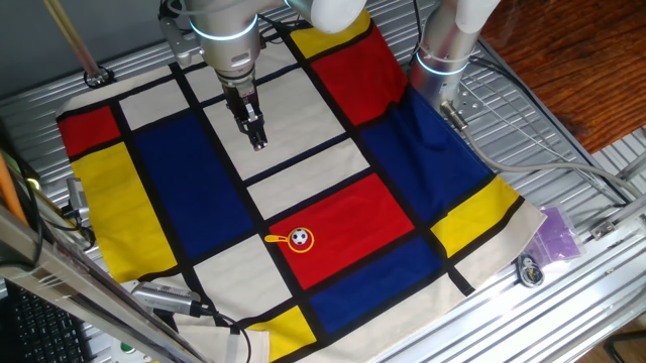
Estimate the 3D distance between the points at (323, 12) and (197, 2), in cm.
17.0
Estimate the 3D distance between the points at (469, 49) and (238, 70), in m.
0.56
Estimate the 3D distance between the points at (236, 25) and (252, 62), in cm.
9.0
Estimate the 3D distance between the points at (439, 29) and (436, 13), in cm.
3.3
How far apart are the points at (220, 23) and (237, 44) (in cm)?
5.4
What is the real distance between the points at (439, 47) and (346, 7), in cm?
45.2
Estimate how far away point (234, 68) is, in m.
0.74
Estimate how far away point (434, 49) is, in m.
1.03
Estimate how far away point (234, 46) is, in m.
0.70
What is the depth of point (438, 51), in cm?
103.0
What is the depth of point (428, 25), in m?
1.02
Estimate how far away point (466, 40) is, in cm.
99.4
